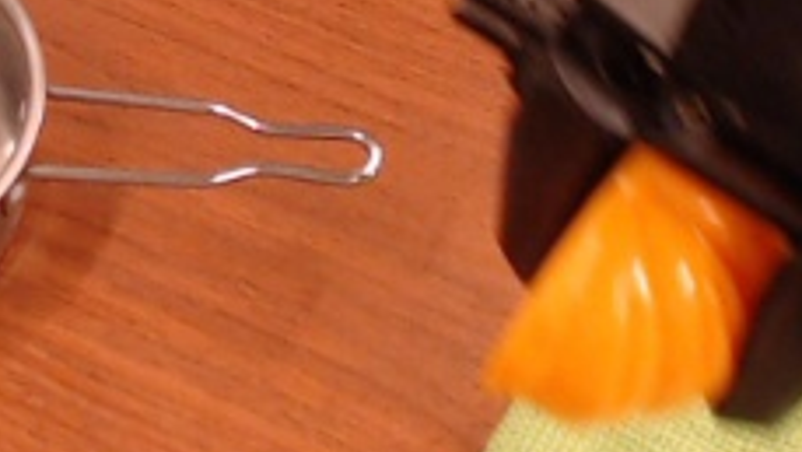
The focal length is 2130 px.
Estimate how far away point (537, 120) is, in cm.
32.9
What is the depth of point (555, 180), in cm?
33.5
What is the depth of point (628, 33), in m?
0.326
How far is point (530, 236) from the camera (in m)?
0.348
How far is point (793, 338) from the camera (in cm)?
31.8
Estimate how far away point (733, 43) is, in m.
0.298
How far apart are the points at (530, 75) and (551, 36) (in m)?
0.007
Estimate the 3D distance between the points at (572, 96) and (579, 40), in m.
0.009
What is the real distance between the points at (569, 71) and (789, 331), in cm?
5.0
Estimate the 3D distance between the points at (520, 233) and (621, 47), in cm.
4.0
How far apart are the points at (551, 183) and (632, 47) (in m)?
0.025
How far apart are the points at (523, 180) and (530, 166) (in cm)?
0.4
